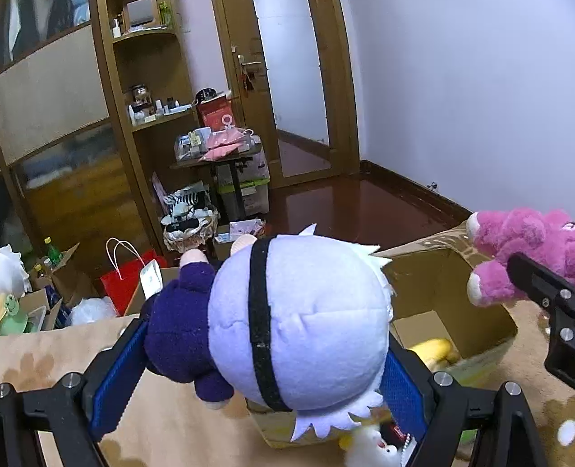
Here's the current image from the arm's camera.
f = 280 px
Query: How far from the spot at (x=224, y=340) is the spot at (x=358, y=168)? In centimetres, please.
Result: 227.2 centimetres
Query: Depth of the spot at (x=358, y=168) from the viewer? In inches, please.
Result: 86.5 inches
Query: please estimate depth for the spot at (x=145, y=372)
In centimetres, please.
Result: 30.7 centimetres
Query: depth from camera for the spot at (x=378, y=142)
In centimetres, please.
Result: 192.5 centimetres
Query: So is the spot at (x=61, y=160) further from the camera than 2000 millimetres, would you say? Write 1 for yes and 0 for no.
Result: 0
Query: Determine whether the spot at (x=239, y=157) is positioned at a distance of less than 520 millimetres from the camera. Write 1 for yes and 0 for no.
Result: 0
